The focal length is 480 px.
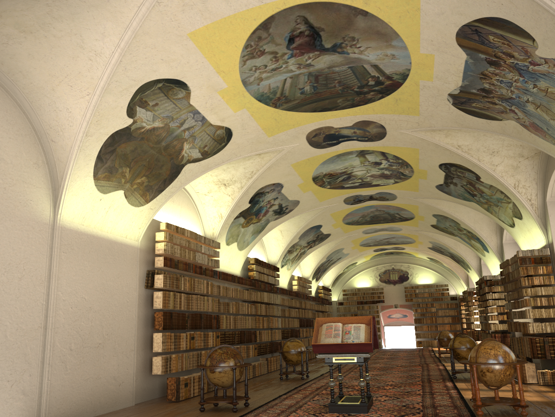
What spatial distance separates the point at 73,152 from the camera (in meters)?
9.87

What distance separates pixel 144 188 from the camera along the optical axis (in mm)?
12420

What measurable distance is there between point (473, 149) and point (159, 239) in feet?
31.2

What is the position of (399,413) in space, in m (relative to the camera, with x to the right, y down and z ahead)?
(2.46, 3.93, 9.67)

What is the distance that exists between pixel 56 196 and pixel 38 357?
10.7 feet

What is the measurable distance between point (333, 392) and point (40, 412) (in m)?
5.78

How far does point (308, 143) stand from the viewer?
1506 cm

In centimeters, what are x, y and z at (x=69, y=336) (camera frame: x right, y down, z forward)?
(-438, 250, 1013)

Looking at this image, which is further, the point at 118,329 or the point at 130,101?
the point at 118,329

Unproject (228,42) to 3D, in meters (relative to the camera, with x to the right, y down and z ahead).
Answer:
(-0.96, -3.49, 9.55)

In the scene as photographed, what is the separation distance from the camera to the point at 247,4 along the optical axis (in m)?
8.63

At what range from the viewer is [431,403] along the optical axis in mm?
10825

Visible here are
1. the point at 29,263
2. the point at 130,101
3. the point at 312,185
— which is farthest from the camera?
the point at 312,185

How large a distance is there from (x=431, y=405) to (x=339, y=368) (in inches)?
84.1

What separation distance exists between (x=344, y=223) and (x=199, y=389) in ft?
49.0

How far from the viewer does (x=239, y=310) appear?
18.6m

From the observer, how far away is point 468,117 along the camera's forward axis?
39.2 ft

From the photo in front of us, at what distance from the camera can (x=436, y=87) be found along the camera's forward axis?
11094 millimetres

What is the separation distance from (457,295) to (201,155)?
31.1 metres

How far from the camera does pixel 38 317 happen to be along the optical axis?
9473 mm

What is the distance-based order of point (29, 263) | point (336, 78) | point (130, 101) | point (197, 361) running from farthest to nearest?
point (197, 361) > point (336, 78) > point (130, 101) > point (29, 263)

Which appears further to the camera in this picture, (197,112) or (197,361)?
(197,361)

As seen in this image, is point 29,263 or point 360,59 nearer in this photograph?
point 29,263
